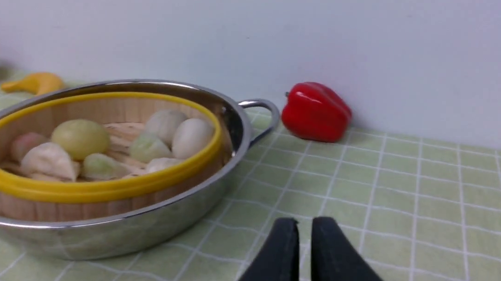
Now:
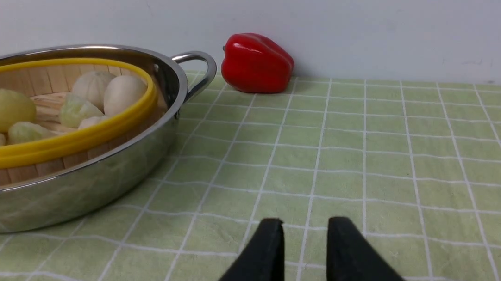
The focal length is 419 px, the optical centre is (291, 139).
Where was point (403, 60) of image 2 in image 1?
[463, 123]
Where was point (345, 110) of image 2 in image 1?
[398, 168]
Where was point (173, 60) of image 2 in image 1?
[240, 105]
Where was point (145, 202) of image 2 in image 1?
[197, 243]
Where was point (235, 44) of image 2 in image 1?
[298, 93]
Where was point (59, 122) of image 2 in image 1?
[128, 154]
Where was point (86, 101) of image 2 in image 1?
[157, 139]
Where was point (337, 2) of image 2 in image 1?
[401, 61]
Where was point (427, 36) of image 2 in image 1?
[490, 102]
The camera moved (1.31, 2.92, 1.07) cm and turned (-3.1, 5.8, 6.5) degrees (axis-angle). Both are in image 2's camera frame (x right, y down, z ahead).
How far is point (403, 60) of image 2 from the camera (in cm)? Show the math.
Same point in image 1: (463, 123)
Lens distortion: small
Without the rotation = (463, 123) rotated by (3.1, -5.8, -6.5) degrees = (412, 85)
Shift in y = 85 − 60 = 25 px
Pixels from centre = 85 − 139 = -54 px
Depth = (focal length × move down − pixels from centre × move ahead) ÷ shift = (419 × 2.92 − (-54) × 1.07) ÷ 25 = (1223.48 − (-57.78)) ÷ 25 = 1281.26 ÷ 25 = 51.3 cm
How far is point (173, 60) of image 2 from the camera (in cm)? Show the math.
Same point in image 1: (240, 105)
Lens distortion: small
Without the rotation = (240, 105) rotated by (3.1, -5.8, -6.5) degrees = (191, 90)
Shift in y = 90 − 60 = 30 px
Pixels from centre = 90 − 139 = -49 px
Depth = (focal length × move down − pixels from centre × move ahead) ÷ shift = (419 × 2.92 − (-49) × 1.07) ÷ 30 = (1223.48 − (-52.43)) ÷ 30 = 1275.91 ÷ 30 = 42.5 cm
